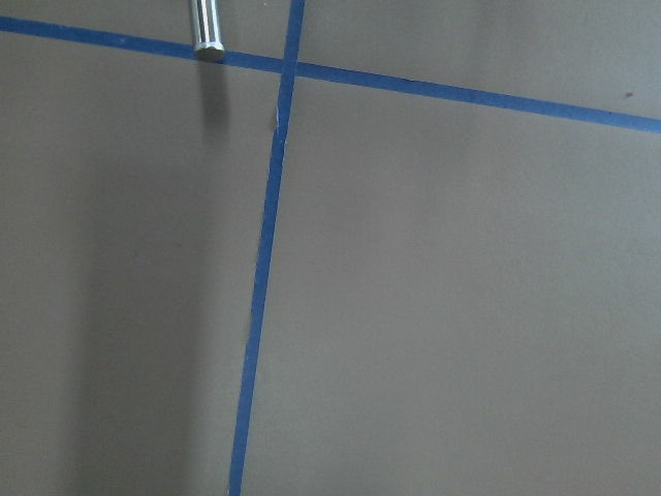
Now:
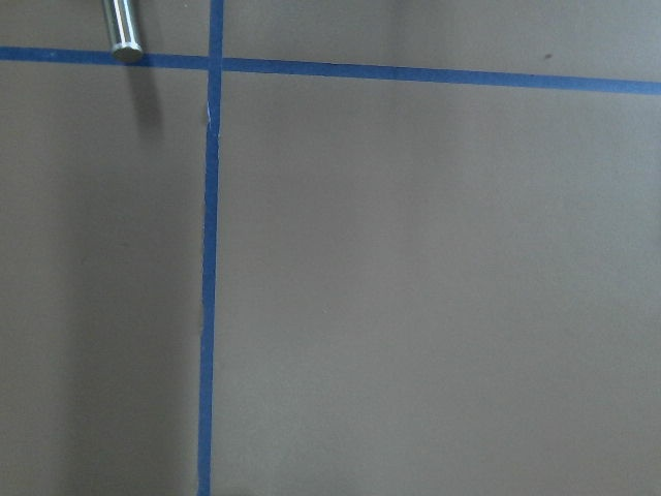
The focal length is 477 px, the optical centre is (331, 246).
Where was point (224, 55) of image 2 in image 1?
[299, 59]
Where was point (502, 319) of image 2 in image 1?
[550, 358]
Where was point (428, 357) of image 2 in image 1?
[471, 388]
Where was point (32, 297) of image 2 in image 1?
[79, 288]
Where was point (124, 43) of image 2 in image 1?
[208, 43]
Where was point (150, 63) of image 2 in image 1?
[223, 61]
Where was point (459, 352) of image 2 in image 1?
[502, 386]
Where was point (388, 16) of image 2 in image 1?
[472, 36]
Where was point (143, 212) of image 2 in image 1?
[200, 213]
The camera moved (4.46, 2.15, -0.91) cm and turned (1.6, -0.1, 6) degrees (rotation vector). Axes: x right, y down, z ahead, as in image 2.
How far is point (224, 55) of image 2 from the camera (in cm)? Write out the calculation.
In image 1: (299, 59)
Lens distortion: small
Corrected for the turn = (299, 59) rotated by (-1.6, 0.1, -6) degrees = (282, 78)
Disparity in x = 282 - 224 = 58 px
Pixels from centre = 282 - 331 = -49 px
Depth = (focal length · move right - pixels from centre · move ahead) / disparity = (477 · 4.46 - (-49) · (-0.91)) / 58 = (2127.42 - 44.59) / 58 = 2082.83 / 58 = 35.9 cm
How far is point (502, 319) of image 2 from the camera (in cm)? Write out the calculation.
In image 1: (550, 358)
Lens distortion: small
Corrected for the turn = (550, 358) rotated by (-1.6, 0.1, -6) degrees = (564, 348)
Disparity in x = 564 - 502 = 62 px
Pixels from centre = 564 - 331 = 233 px
Depth = (focal length · move right - pixels from centre · move ahead) / disparity = (477 · 4.46 - 233 · (-0.91)) / 62 = (2127.42 - (-212.03)) / 62 = 2339.45 / 62 = 37.7 cm
